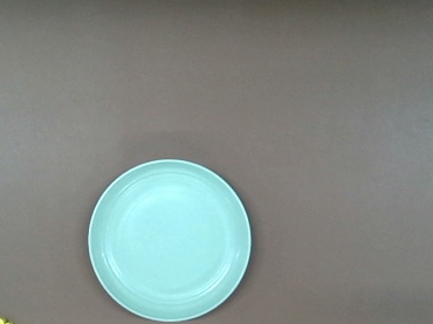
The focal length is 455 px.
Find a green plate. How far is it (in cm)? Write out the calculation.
Position in the image: (170, 240)
Edge pixels: (88, 240), (251, 240)
Size in pixels = 251 − 88 = 163 px
True size ≈ 20.0 cm
Depth = focal length × true size / size in pixels = 455 × 20.0 / 163 = 55.8 cm
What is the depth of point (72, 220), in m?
0.58
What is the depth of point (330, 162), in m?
0.56
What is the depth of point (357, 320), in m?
0.57
